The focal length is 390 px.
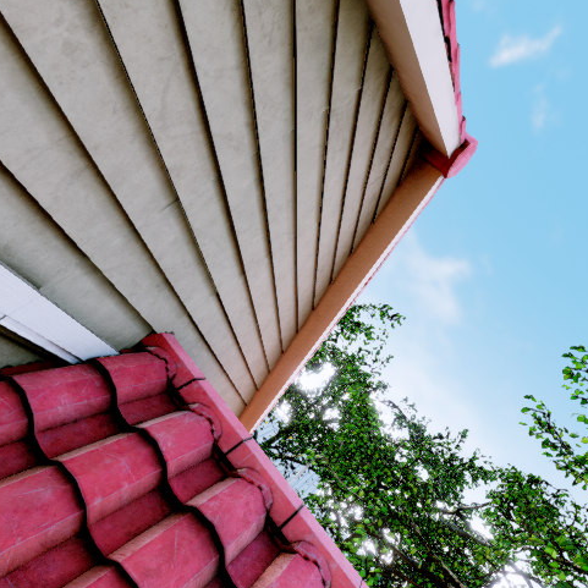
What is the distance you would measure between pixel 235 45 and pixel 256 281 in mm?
1768

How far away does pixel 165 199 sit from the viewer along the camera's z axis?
6.28ft

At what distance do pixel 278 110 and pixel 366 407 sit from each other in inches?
276

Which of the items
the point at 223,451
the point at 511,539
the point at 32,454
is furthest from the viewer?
the point at 511,539

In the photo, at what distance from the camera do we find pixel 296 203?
2.73m

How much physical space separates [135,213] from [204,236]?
0.51 metres

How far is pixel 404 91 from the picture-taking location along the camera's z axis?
2647mm

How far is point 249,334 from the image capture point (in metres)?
3.86

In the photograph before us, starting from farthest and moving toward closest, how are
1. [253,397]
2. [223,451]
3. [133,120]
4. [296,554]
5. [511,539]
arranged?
[511,539] → [253,397] → [223,451] → [296,554] → [133,120]

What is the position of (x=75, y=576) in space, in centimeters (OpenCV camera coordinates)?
(-85, 110, 148)

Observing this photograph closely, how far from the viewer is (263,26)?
162 centimetres

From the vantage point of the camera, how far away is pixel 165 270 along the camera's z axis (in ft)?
7.43

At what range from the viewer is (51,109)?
1.32m

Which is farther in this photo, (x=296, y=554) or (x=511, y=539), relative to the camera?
(x=511, y=539)

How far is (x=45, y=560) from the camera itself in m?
1.47

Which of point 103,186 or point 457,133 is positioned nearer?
point 103,186

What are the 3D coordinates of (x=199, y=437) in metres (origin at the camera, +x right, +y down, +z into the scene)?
(-0.55, 0.84, 2.24)

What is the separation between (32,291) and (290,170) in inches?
59.4

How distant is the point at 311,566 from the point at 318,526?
247 millimetres

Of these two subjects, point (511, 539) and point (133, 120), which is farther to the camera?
point (511, 539)

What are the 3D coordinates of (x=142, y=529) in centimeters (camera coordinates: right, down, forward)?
(-69, 108, 174)

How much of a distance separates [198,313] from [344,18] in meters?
1.96

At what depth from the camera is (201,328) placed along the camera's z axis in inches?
120
